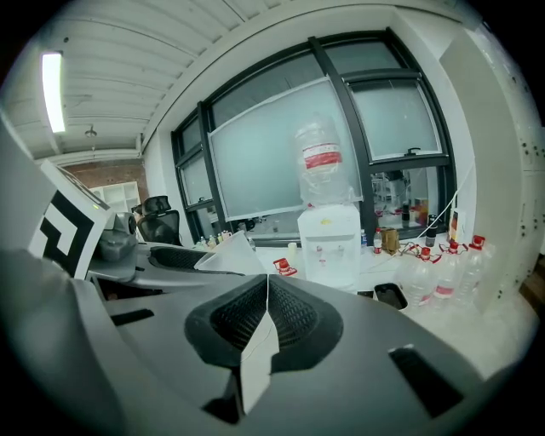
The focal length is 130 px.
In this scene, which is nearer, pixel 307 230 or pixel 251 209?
pixel 307 230

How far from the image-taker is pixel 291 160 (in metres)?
1.200

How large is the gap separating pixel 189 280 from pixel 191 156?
7.454 ft

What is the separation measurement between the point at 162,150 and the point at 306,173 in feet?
8.498

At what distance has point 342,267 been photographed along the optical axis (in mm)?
629

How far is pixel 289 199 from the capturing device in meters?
1.311

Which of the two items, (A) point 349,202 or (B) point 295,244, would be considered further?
(B) point 295,244

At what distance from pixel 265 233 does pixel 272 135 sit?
1207 millimetres

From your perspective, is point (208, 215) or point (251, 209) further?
point (208, 215)

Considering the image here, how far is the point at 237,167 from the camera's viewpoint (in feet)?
4.912

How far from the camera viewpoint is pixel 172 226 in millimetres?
1333

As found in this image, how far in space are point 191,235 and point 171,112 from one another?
2157 mm

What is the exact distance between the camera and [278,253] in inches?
51.66

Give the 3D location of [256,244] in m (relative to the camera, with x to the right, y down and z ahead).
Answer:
(-0.172, 0.372, 1.623)

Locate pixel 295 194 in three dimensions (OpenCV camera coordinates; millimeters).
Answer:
(260, -215, 1269)

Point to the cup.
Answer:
(228,253)

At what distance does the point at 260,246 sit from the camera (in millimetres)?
1596

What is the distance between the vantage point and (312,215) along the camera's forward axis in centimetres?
63.3
